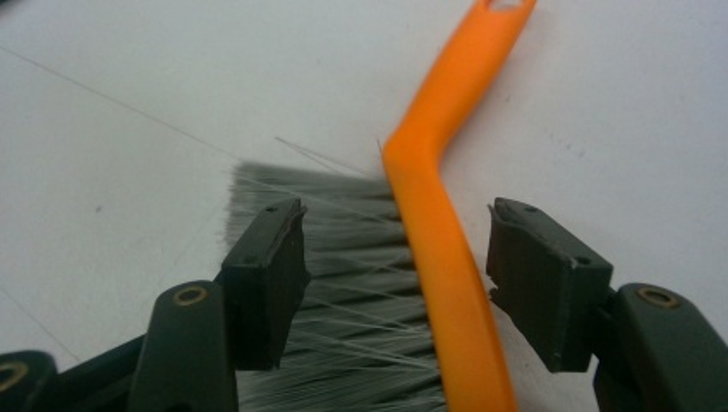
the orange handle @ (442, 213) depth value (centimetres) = 10.5
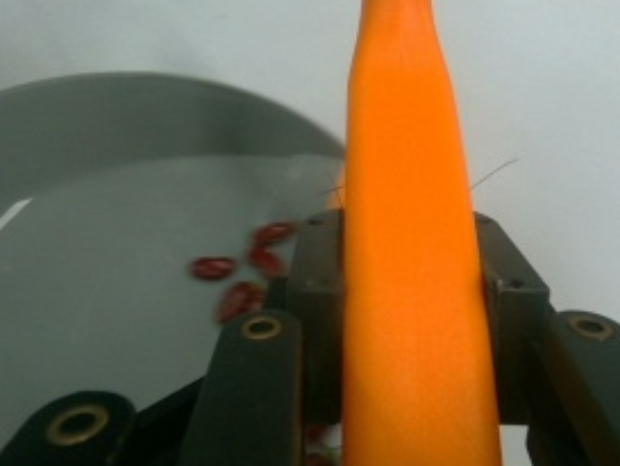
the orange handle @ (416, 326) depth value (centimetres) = 7.6
